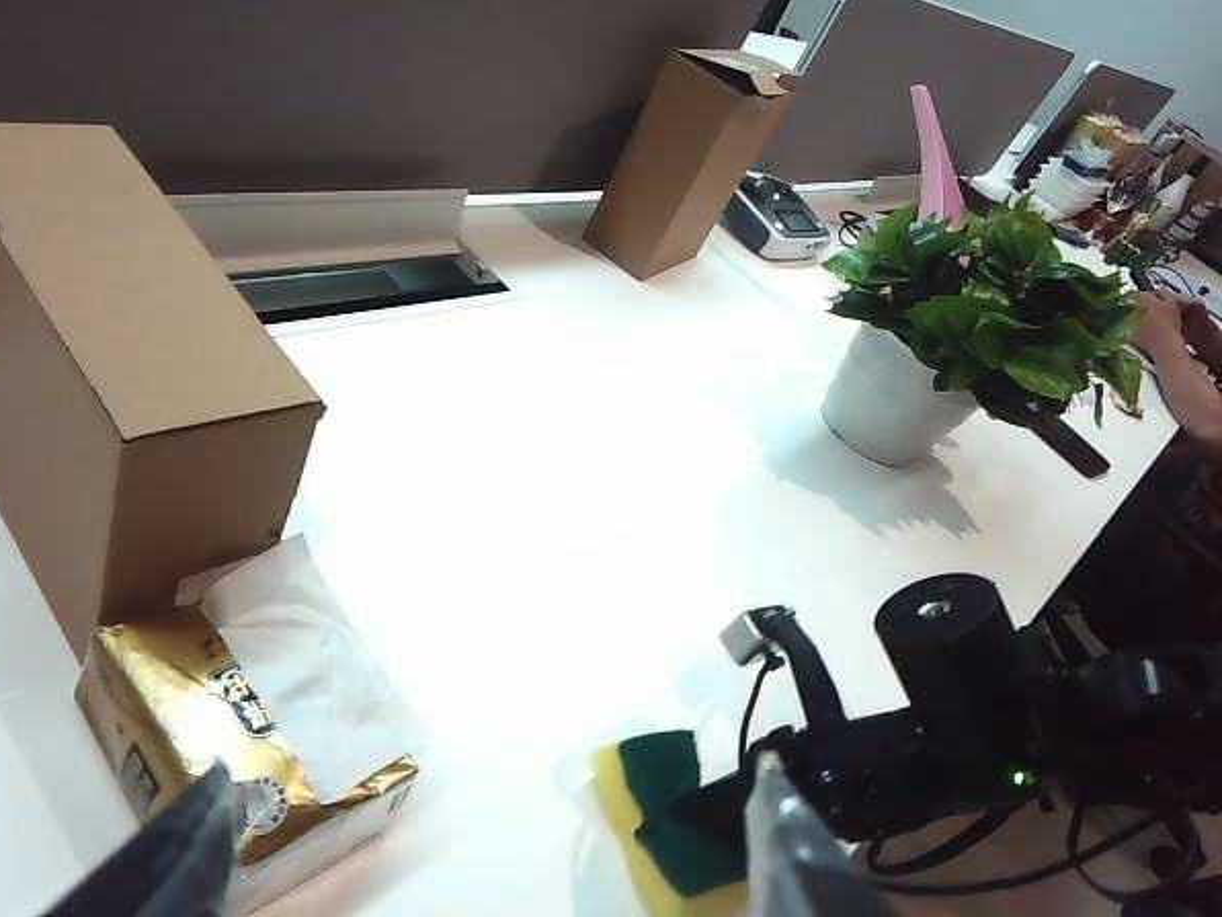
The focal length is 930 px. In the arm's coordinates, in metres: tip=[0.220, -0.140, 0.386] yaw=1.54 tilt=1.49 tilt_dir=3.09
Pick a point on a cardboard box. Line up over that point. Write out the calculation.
Cardboard box: pixel (105, 366)
Spot straight below the gripper: below the picture
Offset right in the picture ≈ -0.145 m
Offset up in the picture ≈ 0.279 m
Picture right, in the arm's axes = (cos(yaw), sin(yaw)) = (cos(1.54), sin(1.54)) = (0.031, 1.000)
Picture up, in the arm's axes = (-sin(yaw), cos(yaw)) = (-1.000, 0.031)
Move = offset right × picture right + offset up × picture up = -0.145 × (0.031, 1.000) + 0.279 × (-1.000, 0.031) = (-0.283, -0.136) m
New position = tip + move = (0.220, -0.140) + (-0.283, -0.136) = (-0.063, -0.276) m
Distance to move = √((-0.283)² + (-0.136)²) = 0.314 m
Lined up already (within 0.02 m)? 0.314 ≥ 0.02, so no
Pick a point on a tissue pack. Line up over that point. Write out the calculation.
Tissue pack: pixel (240, 743)
Spot straight below the gripper: below the picture
Offset right in the picture ≈ -0.046 m
Offset up in the picture ≈ 0.204 m
Picture right, in the arm's axes = (cos(yaw), sin(yaw)) = (cos(1.54), sin(1.54)) = (0.031, 1.000)
Picture up, in the arm's axes = (-sin(yaw), cos(yaw)) = (-1.000, 0.031)
Move = offset right × picture right + offset up × picture up = -0.046 × (0.031, 1.000) + 0.204 × (-1.000, 0.031) = (-0.205, -0.040) m
New position = tip + move = (0.220, -0.140) + (-0.205, -0.040) = (0.015, -0.180) m
Distance to move = √((-0.205)² + (-0.040)²) = 0.209 m
Lined up already (within 0.02 m)? 0.209 ≥ 0.02, so no
